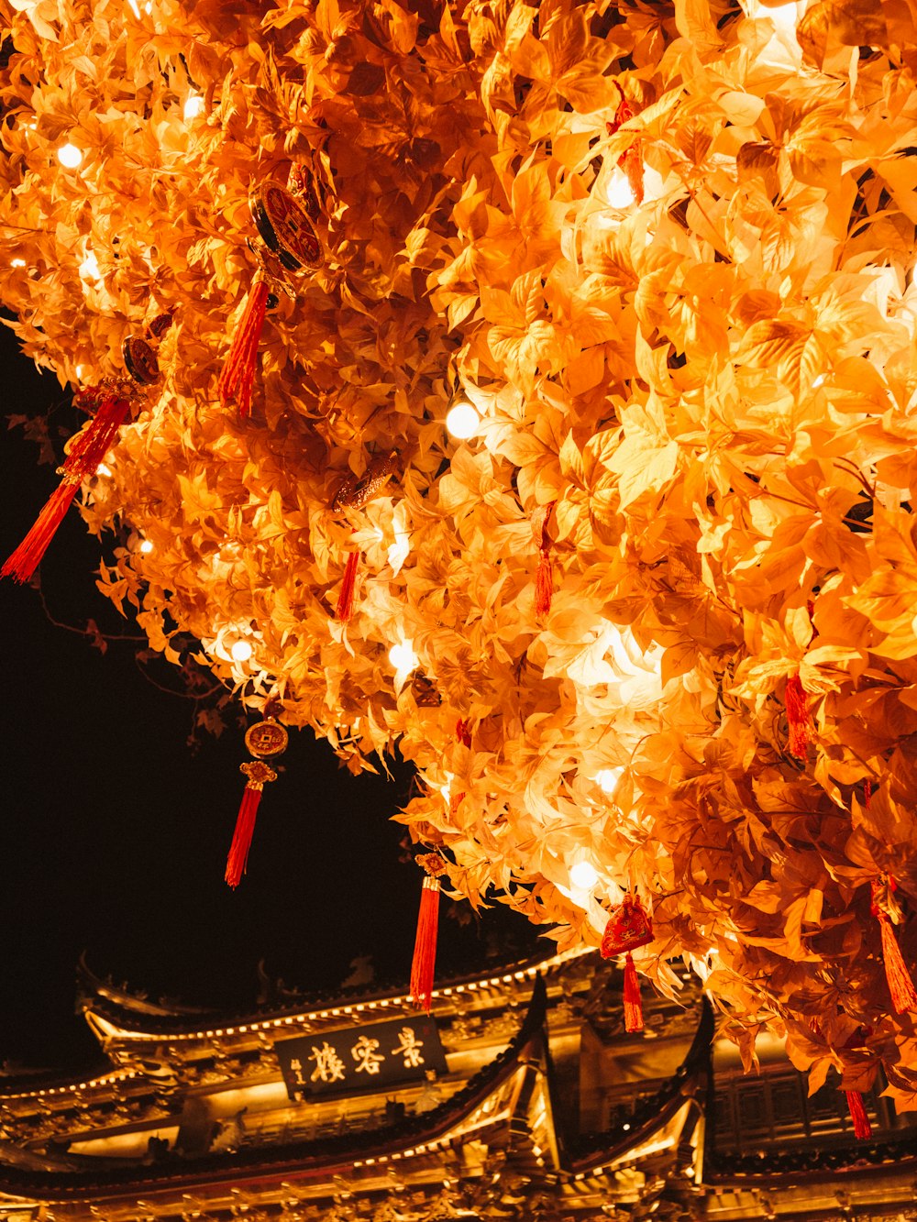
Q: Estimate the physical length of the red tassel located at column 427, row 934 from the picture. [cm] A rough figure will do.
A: 27 centimetres.
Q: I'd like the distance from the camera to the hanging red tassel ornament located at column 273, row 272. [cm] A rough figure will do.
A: 258 centimetres.
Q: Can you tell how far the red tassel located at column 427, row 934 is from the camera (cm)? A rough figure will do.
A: 302 centimetres.
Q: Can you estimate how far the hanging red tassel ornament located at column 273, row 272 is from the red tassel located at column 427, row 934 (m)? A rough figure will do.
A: 1.16 metres.
